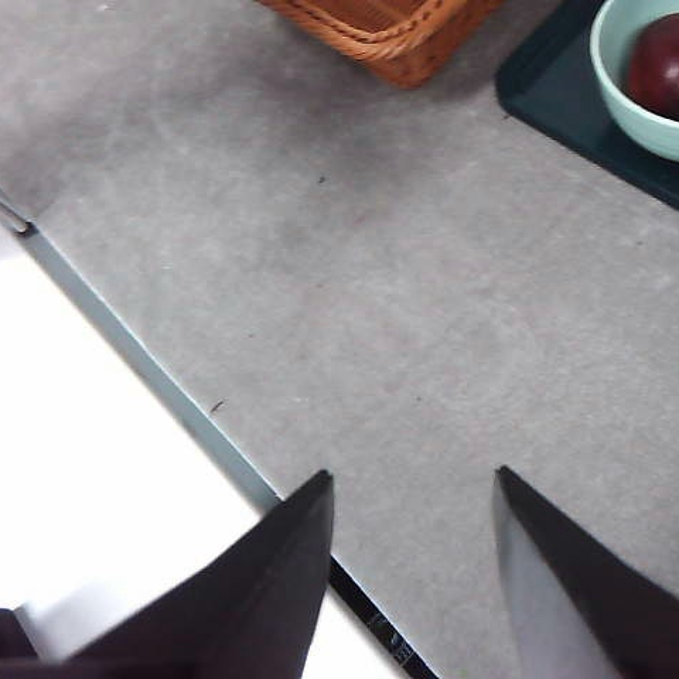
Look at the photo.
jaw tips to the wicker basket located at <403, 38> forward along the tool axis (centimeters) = 28.4
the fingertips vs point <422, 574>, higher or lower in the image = higher
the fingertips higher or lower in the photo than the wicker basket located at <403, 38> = lower
